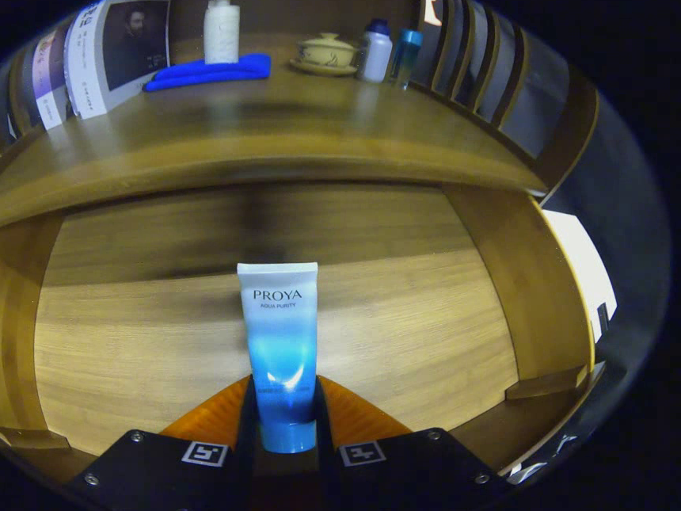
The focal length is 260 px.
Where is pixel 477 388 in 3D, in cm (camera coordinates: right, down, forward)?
(13.8, 13.5, 18.8)

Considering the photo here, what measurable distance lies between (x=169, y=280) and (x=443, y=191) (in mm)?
331

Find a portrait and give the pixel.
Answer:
[119,51]

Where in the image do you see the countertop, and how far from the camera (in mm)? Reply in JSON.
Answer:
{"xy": [245, 134], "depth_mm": 122}

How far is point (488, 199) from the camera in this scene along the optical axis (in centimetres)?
25.0

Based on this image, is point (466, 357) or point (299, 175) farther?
point (466, 357)

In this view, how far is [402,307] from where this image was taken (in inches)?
8.27

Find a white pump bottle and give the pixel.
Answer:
(222, 23)

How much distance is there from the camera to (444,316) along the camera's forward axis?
0.216 m

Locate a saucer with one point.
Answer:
(326, 70)

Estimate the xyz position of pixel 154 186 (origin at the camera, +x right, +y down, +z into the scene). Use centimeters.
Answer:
(-8.3, -3.9, 9.4)

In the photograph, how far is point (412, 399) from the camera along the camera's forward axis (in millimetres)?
171

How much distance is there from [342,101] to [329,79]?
10.3cm

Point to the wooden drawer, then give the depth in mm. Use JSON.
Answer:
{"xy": [127, 348], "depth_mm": 133}

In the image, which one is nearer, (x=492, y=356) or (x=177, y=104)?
(x=177, y=104)

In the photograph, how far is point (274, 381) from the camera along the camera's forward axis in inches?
4.37

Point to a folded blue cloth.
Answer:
(210, 70)

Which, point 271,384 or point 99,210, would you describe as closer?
point 271,384

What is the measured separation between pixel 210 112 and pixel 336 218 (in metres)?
0.154

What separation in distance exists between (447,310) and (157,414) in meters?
0.257

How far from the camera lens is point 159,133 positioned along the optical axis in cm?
11.2

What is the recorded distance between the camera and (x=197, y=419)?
0.073m

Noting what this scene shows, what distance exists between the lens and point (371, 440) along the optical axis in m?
0.070
